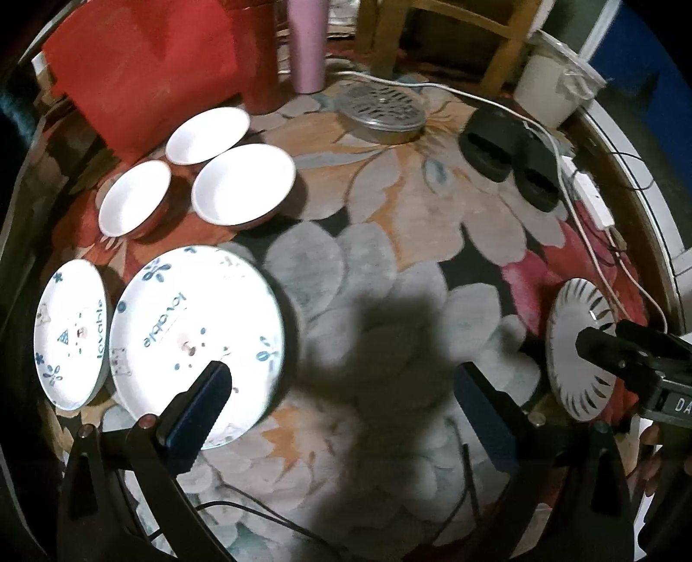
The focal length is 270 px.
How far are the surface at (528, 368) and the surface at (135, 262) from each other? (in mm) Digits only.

491

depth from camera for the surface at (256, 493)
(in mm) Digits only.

186

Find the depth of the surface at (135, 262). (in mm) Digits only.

248

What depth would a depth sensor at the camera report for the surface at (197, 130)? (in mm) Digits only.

277

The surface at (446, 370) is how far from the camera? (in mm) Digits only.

243

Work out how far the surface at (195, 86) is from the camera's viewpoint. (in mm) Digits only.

260

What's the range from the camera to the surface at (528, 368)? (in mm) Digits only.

249

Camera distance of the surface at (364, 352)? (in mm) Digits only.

244

